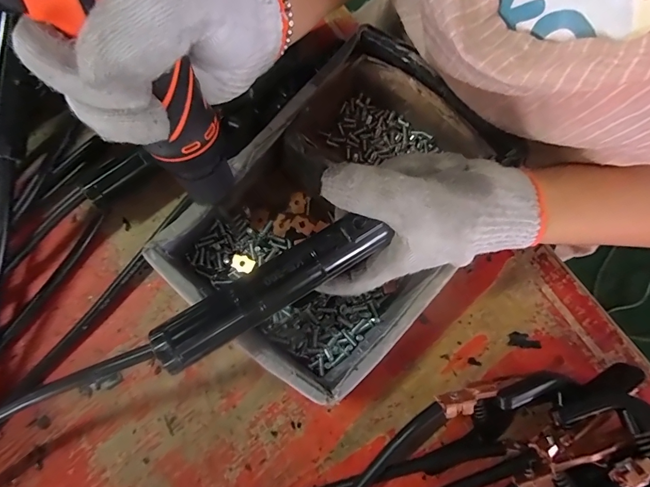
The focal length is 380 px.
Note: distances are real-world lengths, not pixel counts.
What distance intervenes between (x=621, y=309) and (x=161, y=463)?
1.261m

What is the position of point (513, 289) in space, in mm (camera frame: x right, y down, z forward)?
(159, 39, 323)

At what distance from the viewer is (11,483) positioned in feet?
0.942

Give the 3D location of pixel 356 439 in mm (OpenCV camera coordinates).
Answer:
(24, 150, 295)

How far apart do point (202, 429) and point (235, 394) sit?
0.112ft

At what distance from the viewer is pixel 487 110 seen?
0.266 m

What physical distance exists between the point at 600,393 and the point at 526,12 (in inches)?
9.66

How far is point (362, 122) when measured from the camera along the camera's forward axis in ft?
1.141

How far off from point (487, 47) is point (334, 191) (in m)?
0.106

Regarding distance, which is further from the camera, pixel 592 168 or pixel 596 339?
pixel 596 339

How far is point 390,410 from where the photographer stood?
29.9 cm

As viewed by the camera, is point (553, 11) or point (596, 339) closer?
point (553, 11)

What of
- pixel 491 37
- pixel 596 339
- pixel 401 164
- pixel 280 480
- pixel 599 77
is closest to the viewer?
pixel 599 77

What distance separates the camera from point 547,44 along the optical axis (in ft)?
0.600

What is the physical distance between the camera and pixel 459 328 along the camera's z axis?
12.40 inches

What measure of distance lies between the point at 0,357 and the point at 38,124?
0.615 ft

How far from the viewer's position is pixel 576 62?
16.5cm

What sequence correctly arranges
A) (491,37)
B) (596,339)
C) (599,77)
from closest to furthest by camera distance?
(599,77), (491,37), (596,339)

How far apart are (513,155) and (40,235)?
1.203 ft

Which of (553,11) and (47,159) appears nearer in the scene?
(553,11)

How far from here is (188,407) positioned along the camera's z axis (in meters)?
0.298

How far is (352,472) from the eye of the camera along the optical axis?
0.939 feet

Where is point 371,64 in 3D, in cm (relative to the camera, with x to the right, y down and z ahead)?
(3.9, -14.8, 31.8)
